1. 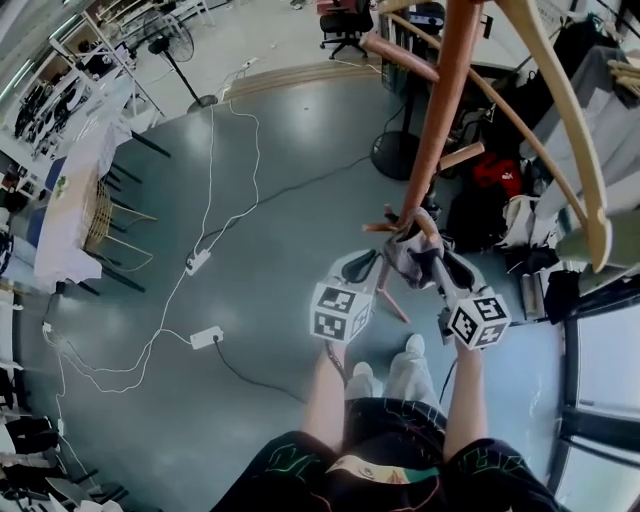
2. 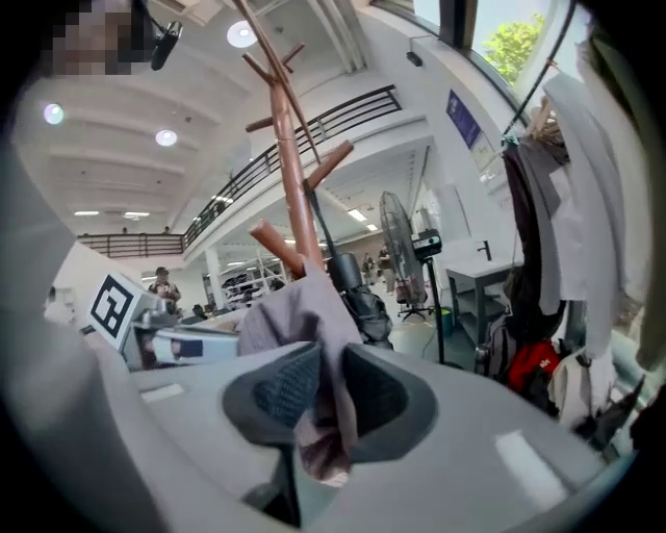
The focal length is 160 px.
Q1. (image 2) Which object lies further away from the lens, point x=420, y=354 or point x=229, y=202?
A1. point x=229, y=202

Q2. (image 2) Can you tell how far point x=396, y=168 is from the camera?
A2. approx. 2.65 m

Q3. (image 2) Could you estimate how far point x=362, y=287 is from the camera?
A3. approx. 0.19 m

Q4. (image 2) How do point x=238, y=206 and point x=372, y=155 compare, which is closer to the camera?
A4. point x=372, y=155

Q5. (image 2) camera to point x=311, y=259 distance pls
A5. approx. 0.18 m

